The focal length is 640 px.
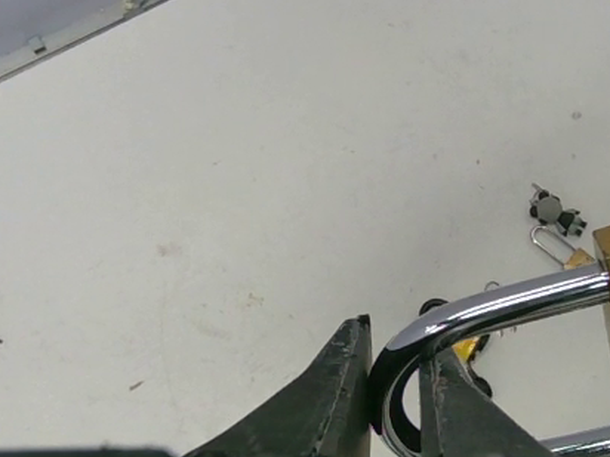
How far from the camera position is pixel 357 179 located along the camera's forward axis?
0.66 m

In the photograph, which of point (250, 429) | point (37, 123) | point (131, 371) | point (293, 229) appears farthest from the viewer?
point (37, 123)

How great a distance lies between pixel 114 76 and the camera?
72.5 cm

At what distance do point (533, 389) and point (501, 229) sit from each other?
0.16m

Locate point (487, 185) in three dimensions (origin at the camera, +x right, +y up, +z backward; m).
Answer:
(0.190, 0.045, -0.647)

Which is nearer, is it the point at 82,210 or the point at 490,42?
the point at 82,210

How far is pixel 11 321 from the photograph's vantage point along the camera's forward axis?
2.037 feet

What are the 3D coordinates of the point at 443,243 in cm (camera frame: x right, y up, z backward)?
(13.8, -1.5, -62.5)

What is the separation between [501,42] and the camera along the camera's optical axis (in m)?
0.72

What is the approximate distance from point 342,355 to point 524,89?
2.127 ft

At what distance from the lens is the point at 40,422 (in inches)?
22.91

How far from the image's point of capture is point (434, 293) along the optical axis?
0.60 meters

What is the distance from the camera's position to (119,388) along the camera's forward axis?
589 millimetres

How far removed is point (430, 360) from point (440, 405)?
0.079 feet

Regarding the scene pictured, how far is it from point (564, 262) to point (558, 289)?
0.54 meters

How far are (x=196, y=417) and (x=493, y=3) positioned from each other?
56.2 cm

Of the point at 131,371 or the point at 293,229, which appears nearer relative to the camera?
the point at 131,371

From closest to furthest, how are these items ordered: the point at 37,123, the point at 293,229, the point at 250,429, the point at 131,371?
the point at 250,429 → the point at 131,371 → the point at 293,229 → the point at 37,123

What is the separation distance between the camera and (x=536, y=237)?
0.62 metres

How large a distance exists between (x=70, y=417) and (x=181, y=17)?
43.6 cm

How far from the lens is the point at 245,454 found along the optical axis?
76mm

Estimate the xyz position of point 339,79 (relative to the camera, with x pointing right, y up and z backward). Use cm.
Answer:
(4.1, 16.2, -71.0)

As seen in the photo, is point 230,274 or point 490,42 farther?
point 490,42
